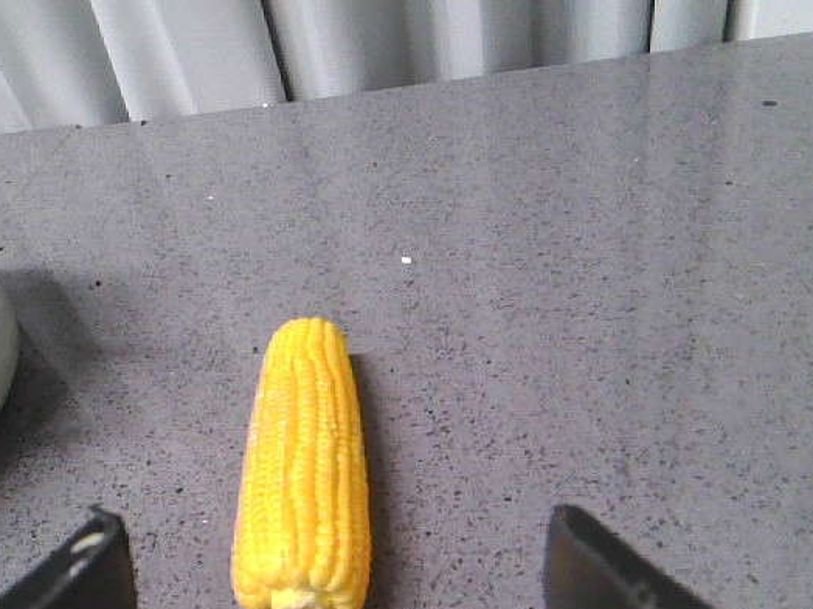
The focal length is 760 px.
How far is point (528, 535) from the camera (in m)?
0.301
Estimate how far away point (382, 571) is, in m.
0.302
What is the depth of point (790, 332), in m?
0.353
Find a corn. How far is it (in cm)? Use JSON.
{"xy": [301, 558], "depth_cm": 26.0}
